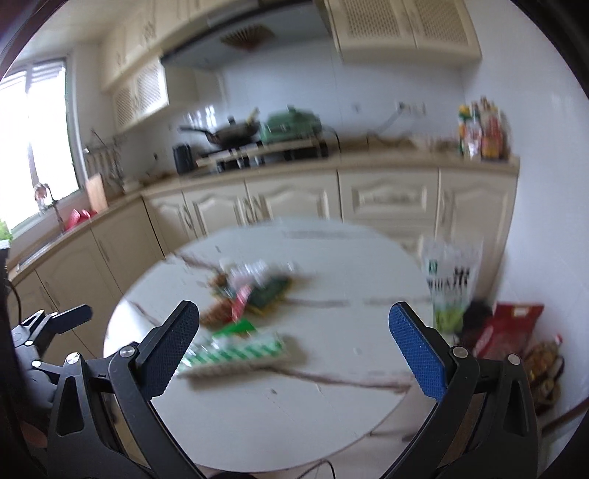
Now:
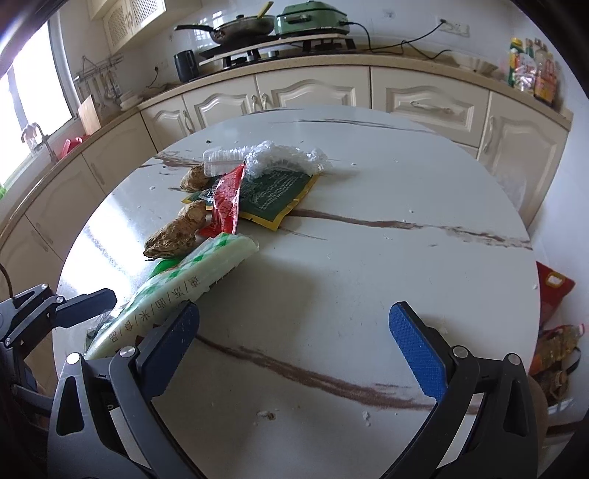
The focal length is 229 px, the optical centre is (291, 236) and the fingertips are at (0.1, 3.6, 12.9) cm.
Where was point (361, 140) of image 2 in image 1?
[323, 250]
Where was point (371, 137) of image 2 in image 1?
[329, 247]
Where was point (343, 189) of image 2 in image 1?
[310, 286]
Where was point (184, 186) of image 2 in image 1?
[211, 284]
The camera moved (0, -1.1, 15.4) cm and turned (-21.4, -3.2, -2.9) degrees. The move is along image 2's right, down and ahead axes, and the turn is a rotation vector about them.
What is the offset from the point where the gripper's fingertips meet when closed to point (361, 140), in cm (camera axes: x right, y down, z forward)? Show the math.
Same point in image 1: (323, 250)
Lens distortion: too large to triangulate
Depth by eye ~ 26.1 cm
Right of the camera ~ 8.8 cm
Down from the camera ~ -12.2 cm
From the fingertips = (right, down, depth) - fingertips = (8.8, -12.2, 26.1) - (0.1, 3.6, 12.9) = (8.7, -15.8, 13.2) cm
Between the fingers? no
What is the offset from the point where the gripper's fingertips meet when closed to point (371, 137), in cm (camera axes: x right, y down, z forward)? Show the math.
Same point in image 1: (329, 247)
Lens distortion: too large to triangulate
Depth by eye ~ 26.5 cm
Right of the camera ~ 10.3 cm
Down from the camera ~ -12.9 cm
From the fingertips = (right, down, depth) - fingertips = (10.3, -12.9, 26.5) - (0.1, 3.6, 12.9) = (10.2, -16.5, 13.6) cm
Between the fingers? no
